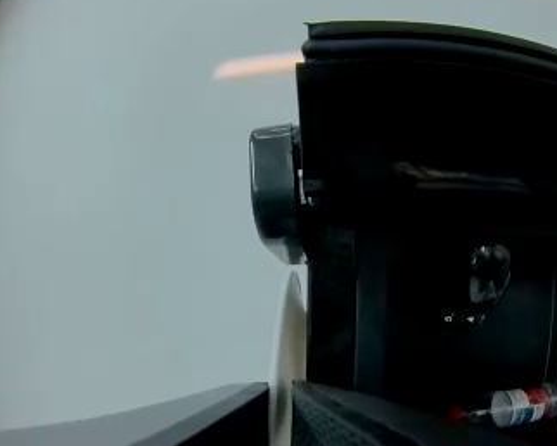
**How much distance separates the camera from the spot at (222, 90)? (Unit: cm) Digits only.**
50.0

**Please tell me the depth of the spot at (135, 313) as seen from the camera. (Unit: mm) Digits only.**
484

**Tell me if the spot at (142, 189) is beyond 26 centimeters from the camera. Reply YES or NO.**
YES

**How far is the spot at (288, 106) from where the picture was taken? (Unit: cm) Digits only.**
47.8

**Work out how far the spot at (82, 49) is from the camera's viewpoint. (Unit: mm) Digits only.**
587

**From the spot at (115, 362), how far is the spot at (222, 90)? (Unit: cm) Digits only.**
62.8

